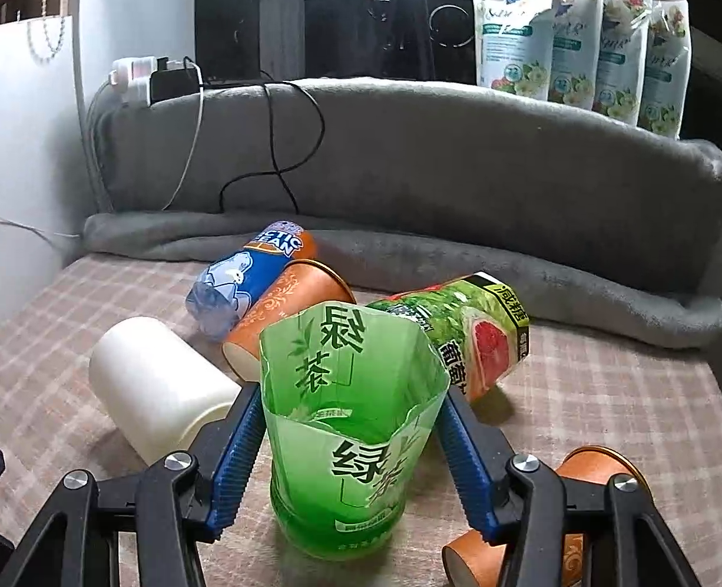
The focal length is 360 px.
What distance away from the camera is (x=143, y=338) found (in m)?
0.184

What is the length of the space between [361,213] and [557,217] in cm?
20.0

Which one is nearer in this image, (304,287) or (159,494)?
(159,494)

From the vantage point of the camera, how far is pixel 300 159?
355mm

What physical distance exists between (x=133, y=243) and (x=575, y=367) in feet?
1.671

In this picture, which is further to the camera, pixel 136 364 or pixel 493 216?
pixel 493 216

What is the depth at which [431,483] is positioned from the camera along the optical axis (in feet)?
0.617

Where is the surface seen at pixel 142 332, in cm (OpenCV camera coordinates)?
(-13.1, 2.3, 18.9)

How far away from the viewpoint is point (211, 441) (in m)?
0.083

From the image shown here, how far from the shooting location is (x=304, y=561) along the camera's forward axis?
0.474 feet

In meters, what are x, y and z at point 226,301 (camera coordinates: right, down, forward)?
(-0.097, 0.006, 0.251)

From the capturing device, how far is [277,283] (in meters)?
0.257

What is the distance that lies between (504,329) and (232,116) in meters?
0.343

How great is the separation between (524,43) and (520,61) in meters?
0.025

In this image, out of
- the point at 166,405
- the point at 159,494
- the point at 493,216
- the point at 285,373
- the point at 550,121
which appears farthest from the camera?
the point at 493,216

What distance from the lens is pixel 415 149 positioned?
321 millimetres

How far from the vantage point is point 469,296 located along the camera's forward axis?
0.691 ft

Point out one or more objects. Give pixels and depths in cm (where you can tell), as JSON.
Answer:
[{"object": "green see-through tea cup", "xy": [351, 458]}, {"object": "grey padded headboard", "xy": [404, 163], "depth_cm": 33.0}, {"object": "checked blanket", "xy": [610, 399], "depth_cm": 23.2}]
